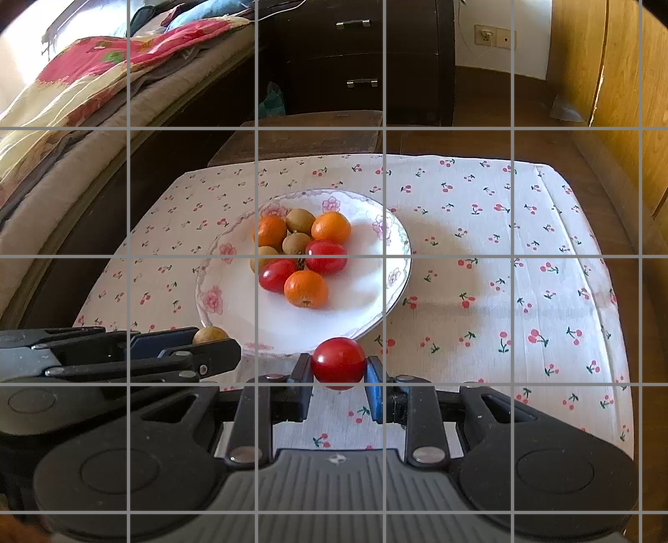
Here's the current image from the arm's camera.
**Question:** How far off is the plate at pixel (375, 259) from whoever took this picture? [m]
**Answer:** 0.268

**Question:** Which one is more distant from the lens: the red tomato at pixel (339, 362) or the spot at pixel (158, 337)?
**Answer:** spot at pixel (158, 337)

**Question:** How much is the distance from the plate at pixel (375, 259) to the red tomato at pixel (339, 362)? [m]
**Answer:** 0.149

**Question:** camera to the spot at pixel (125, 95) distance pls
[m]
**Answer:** 0.365

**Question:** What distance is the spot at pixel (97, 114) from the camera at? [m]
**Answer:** 0.326

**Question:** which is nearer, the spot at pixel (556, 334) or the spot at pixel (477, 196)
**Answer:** spot at pixel (556, 334)

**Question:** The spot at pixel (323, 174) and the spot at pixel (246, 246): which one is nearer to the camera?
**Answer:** spot at pixel (246, 246)

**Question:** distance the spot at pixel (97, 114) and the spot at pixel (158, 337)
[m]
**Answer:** 0.452

